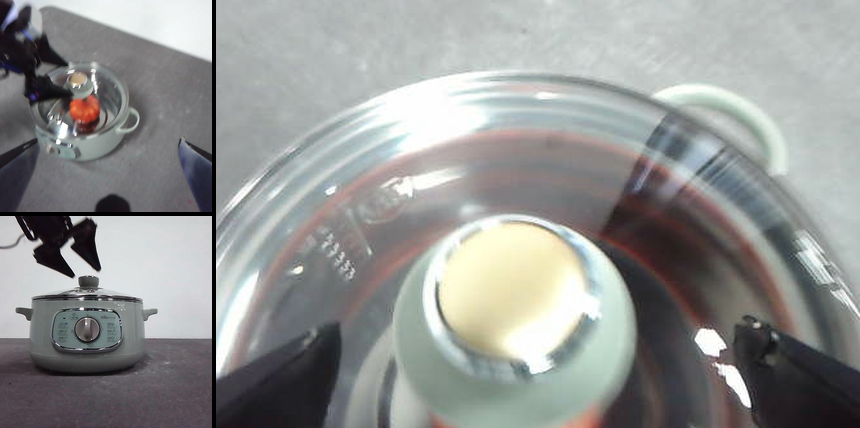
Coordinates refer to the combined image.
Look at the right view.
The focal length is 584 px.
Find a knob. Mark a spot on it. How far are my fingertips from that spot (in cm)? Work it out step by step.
Where the fingertips would meet: pixel (539, 338), depth ≈ 13.3 cm
Knob: pixel (514, 326), depth ≈ 14.9 cm
Forward = object depth − fingertip depth = 14.9 − 13.3 = 1.6 cm
Right of the fingertips ≈ -0.6 cm
Down from the fingertips ≈ 0.0 cm
Distance = √(forward² + right² + down²) = √(1.6² + (-0.6)² + 0.0²) = 1.7 cm
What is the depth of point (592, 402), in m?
0.163
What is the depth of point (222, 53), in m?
0.446
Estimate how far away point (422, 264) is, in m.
0.172
